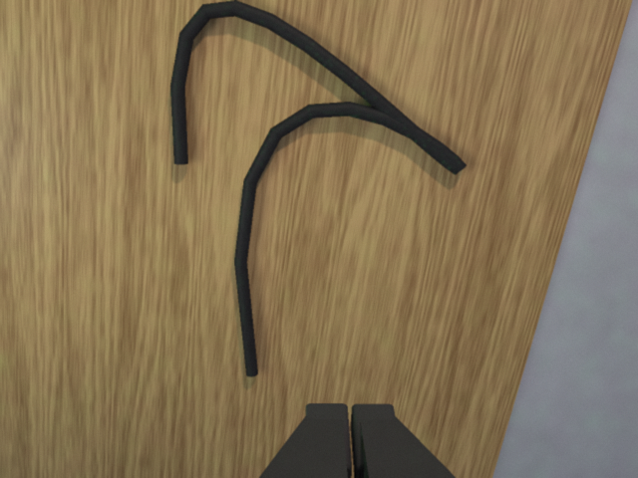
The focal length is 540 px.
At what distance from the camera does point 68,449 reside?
1.005ft

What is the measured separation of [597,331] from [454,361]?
3.12 inches

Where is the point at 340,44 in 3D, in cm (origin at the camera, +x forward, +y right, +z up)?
(24.6, 1.0, 8.8)

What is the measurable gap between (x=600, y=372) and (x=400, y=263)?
0.13 metres

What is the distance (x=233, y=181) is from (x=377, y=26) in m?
0.10

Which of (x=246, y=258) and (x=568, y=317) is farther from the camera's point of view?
(x=568, y=317)

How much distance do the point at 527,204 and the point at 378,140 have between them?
0.08m

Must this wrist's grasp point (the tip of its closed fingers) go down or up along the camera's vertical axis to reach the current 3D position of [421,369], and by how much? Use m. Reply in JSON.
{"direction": "down", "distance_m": 0.028}

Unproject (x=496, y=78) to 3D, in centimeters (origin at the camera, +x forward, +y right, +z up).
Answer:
(25.2, 8.2, 7.4)

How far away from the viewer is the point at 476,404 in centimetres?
30.5

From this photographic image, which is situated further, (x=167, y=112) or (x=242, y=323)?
(x=242, y=323)

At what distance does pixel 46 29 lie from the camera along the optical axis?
240 millimetres

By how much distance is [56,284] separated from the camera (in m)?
0.28

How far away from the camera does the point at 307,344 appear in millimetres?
291

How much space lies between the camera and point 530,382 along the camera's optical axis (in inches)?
11.95

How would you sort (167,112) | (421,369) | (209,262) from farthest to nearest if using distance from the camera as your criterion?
(421,369)
(209,262)
(167,112)

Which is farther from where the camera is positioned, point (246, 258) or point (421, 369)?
point (421, 369)

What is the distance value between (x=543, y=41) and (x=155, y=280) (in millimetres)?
218

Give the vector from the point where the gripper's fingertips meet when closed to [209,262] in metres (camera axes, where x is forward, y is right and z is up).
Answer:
(0.140, -0.063, 0.032)

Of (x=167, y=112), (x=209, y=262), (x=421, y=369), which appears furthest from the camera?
(x=421, y=369)

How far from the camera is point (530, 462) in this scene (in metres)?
0.32

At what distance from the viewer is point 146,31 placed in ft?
0.79

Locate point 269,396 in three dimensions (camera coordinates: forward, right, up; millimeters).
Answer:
(300, -27, -87)

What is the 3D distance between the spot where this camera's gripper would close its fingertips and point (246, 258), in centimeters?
14.6

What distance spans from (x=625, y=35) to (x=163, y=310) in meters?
0.26

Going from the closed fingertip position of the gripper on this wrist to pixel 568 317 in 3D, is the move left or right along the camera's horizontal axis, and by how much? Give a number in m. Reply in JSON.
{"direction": "right", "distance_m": 0.126}

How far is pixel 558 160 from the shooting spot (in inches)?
10.41
